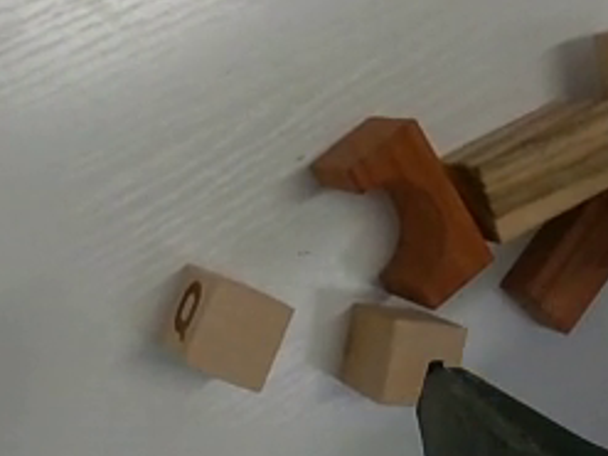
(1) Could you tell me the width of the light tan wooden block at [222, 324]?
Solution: 3.7 centimetres
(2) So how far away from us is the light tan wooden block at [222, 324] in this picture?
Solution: 30.4 centimetres
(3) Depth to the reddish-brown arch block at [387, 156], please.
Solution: 31.3 centimetres
